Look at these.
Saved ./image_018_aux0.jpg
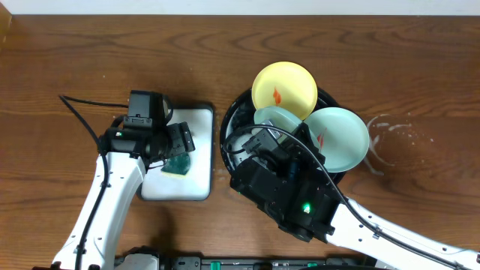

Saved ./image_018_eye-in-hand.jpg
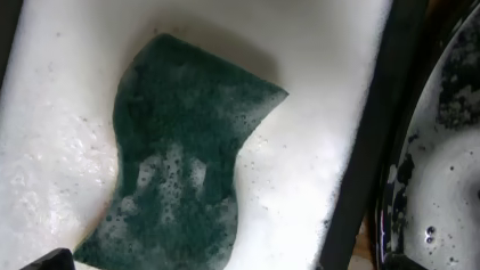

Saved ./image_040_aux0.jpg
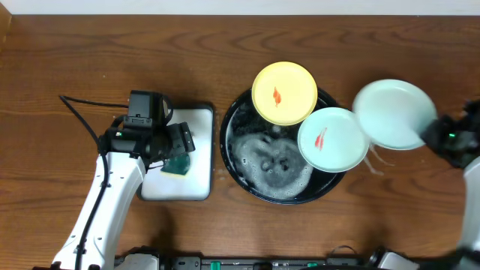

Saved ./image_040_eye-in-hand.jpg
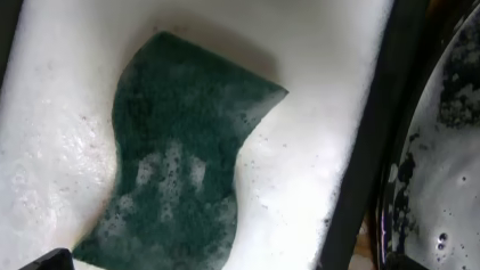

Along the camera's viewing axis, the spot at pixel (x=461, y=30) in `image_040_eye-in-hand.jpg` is 22.2 cm out.
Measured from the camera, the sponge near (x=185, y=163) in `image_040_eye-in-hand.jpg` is 17.2 cm away.
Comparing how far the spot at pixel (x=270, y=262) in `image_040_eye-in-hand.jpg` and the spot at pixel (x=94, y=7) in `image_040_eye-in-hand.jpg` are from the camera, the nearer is the spot at pixel (x=94, y=7) in `image_040_eye-in-hand.jpg`.
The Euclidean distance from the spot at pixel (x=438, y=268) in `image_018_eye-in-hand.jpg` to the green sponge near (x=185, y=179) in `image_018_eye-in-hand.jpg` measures 17.5 cm.
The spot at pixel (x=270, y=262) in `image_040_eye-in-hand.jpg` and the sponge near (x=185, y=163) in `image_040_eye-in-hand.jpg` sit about 7.8 cm from each other.
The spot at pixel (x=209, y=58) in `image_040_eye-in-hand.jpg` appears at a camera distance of 17.2 cm.
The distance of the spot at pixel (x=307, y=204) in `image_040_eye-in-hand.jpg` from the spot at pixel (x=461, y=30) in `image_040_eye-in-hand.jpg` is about 13.8 cm.
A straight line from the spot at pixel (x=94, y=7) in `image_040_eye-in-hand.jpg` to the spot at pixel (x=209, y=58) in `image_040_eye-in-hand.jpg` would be 6.1 cm long.
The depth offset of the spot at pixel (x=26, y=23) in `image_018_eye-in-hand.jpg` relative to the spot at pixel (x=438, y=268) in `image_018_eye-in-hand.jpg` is -6.6 cm.
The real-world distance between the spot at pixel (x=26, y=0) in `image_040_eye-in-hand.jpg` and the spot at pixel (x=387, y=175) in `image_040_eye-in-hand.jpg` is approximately 20.5 cm.
